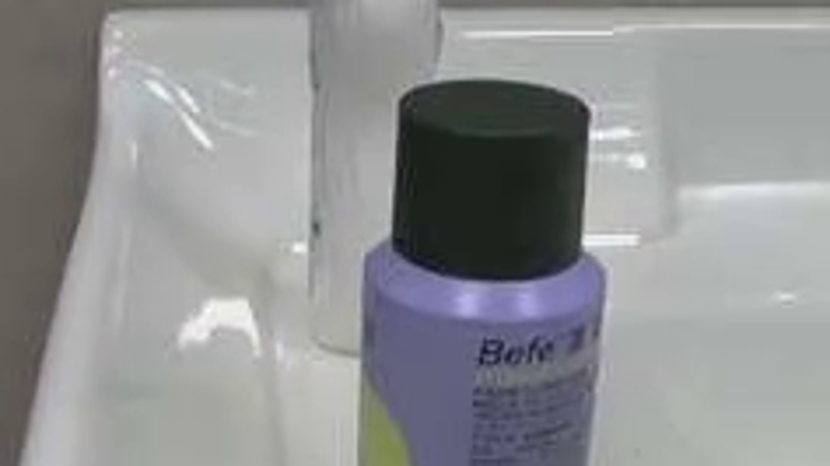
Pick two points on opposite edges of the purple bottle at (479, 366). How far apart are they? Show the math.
Physical size ≈ 4.2 cm
Opposite edges: (363, 363), (597, 370)
Size in pixels = √((597 - 363)² + (370 - 363)²) = 234 px
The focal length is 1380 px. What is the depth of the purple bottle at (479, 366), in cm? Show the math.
Distance from the camera = focal length × physical size / size in pixels = 1380 × 4.2 / 234 = 24.8 cm
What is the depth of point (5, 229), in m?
0.563
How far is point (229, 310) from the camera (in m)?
0.429
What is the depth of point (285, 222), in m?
0.490
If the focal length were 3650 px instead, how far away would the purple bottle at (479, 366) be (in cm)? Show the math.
Distance from the camera = focal length × physical size / size in pixels = 3650 × 4.2 / 234 = 65.5 cm
